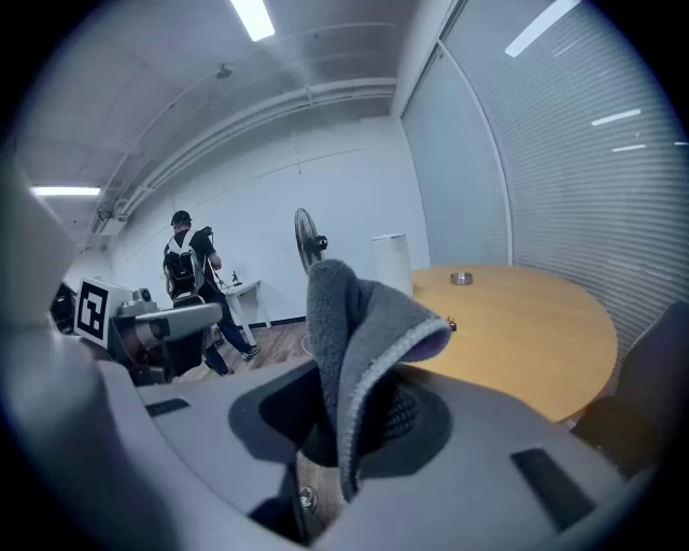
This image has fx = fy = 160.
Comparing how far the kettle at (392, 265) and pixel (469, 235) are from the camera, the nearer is the kettle at (392, 265).
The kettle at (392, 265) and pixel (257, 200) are 2.21 meters apart.
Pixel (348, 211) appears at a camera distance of 1.96 meters.
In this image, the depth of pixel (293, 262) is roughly 2.12 meters.
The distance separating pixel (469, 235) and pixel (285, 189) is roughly 2.13 meters.
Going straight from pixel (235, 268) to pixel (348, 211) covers 1.85 meters.
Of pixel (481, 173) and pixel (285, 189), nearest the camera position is pixel (481, 173).
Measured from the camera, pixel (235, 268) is 2.18 meters away.
